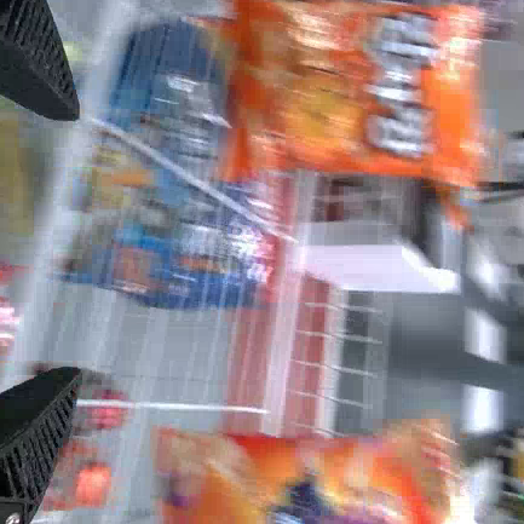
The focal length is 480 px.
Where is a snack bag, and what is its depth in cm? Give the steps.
Location: (264, 485)
Endpoints: (160, 481), (415, 481)
Apparent size = 415 - 160 = 255 px
Actual size: about 17.9 cm
Distance = focal length * actual size / apparent size = 480 * 17.9 / 255 = 33.7 cm
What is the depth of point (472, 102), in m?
0.420
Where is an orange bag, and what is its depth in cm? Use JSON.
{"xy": [347, 87], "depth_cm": 38.3}
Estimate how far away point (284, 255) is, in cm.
49.1
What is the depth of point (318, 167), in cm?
40.9
